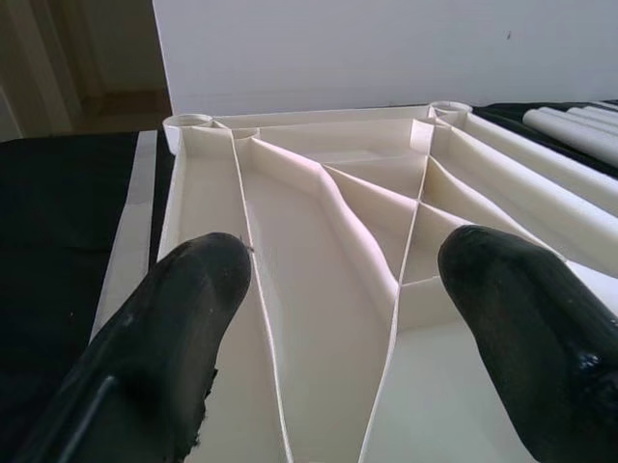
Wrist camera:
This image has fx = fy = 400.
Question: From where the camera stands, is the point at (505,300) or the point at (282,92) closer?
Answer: The point at (505,300) is closer to the camera.

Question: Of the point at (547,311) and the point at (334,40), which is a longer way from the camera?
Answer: The point at (334,40), I'd say.

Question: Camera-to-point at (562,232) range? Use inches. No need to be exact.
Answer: Roughly 11 in from the viewpoint.

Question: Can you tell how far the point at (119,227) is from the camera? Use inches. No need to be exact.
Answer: Its depth is about 12 in.

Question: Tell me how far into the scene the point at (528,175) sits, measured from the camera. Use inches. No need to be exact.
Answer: It's about 12 in away.

